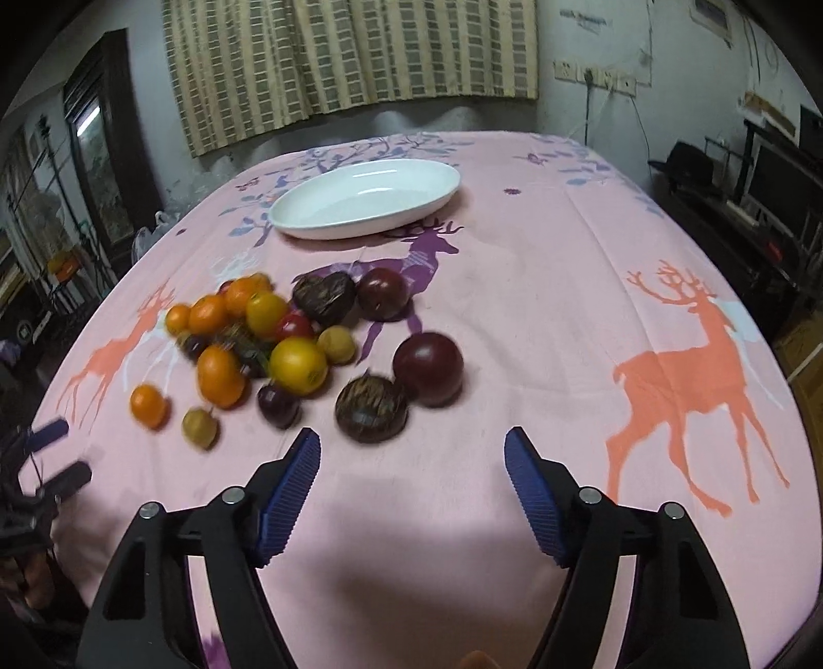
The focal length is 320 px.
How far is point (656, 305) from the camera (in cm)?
20.8
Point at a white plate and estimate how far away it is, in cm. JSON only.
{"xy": [367, 198], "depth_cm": 41.1}
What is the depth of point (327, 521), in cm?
14.3
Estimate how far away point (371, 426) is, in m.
0.166
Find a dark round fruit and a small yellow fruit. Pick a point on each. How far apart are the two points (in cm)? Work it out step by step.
Dark round fruit: at (427, 363), depth ≈ 16.8 cm
Small yellow fruit: at (335, 340), depth ≈ 20.7 cm
Offset in the image plane ≈ 6.1 cm
Depth offset = 20.7 - 16.8 = 3.9 cm
Straight-line distance = sqrt(offset in the image plane^2 + depth offset^2) = sqrt(6.1^2 + 3.9^2) = 7.2 cm
